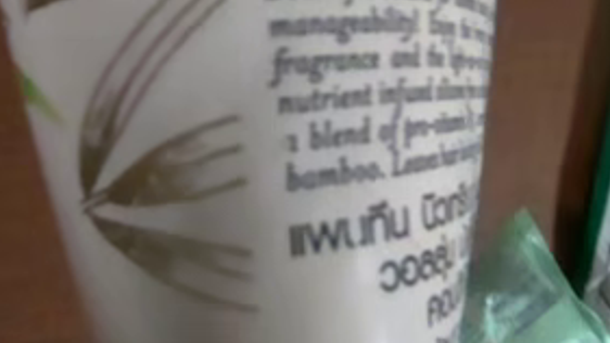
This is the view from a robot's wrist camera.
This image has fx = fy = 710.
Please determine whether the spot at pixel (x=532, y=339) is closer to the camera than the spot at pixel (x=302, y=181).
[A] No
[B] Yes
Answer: [A] No
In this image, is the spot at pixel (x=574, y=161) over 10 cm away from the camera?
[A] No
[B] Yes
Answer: [B] Yes
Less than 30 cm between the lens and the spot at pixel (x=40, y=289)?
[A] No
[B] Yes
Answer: [B] Yes
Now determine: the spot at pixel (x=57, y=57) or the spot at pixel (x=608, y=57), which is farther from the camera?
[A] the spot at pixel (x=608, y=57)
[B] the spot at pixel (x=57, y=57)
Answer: [A] the spot at pixel (x=608, y=57)
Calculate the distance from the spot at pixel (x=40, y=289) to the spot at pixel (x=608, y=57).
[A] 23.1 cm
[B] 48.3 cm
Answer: [A] 23.1 cm
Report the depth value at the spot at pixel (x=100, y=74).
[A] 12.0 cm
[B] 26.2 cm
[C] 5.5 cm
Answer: [C] 5.5 cm
